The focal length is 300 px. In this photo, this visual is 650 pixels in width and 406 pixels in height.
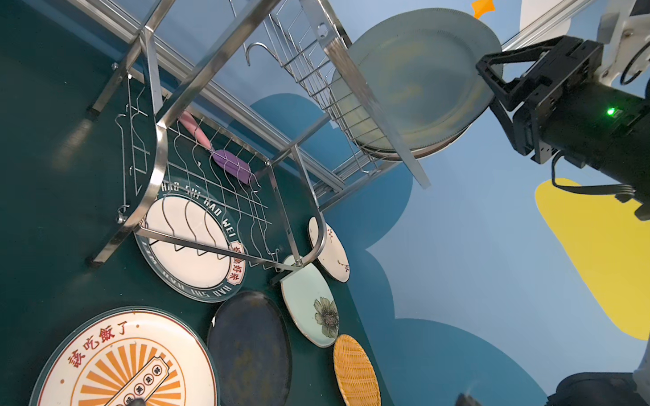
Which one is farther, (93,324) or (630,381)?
(630,381)

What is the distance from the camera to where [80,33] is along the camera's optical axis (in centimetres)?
46.8

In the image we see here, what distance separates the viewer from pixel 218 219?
1.657 feet

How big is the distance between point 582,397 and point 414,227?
1.874 feet

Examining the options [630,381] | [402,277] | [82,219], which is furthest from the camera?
[402,277]

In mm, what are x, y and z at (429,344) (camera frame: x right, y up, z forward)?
(285, -366, 814)

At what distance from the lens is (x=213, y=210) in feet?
1.669

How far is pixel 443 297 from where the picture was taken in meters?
0.830

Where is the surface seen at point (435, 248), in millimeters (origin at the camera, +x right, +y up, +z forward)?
(307, -126, 869)

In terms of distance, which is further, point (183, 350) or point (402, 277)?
point (402, 277)

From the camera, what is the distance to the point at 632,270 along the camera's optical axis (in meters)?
0.679

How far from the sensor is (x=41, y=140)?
0.334 meters

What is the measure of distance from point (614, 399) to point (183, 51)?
772 millimetres

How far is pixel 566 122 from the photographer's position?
0.288m

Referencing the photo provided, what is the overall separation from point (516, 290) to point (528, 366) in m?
0.165

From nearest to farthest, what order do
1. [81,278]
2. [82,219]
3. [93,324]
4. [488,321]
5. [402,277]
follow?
[93,324], [81,278], [82,219], [488,321], [402,277]

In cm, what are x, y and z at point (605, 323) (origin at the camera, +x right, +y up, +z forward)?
(59.9, -24.4, 67.4)

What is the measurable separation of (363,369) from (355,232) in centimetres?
41.6

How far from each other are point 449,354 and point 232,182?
690 mm

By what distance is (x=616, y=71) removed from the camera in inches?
11.94

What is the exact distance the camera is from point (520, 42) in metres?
0.884

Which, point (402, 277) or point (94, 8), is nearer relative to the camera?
point (94, 8)

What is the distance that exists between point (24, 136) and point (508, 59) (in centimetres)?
52.4
